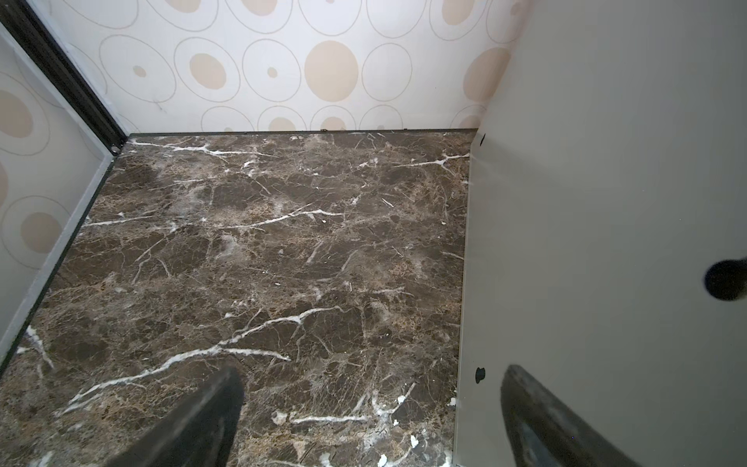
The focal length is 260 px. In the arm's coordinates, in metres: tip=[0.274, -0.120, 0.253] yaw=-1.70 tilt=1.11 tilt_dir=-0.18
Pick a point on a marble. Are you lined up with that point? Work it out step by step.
Marble: at (270, 255)
Where the gripper would land if it went straight down: (344, 423)
Offset right in the image ≈ -0.120 m
Offset up in the image ≈ 0.196 m
Image right, in the arm's axes = (cos(yaw), sin(yaw)) = (cos(-1.70), sin(-1.70)) = (-0.129, -0.992)
Image up, in the arm's axes = (-sin(yaw), cos(yaw)) = (0.992, -0.129)
Move = offset right · image right + offset up · image up = -0.120 · (-0.129, -0.992) + 0.196 · (0.992, -0.129) = (0.210, 0.094) m
Goal = tip + move = (0.274, -0.120) + (0.210, 0.094) = (0.484, -0.026) m
Length of the move = √(0.210² + 0.094²) = 0.230 m
Lined up (within 0.02 m)? 0.230 ≥ 0.02, so no
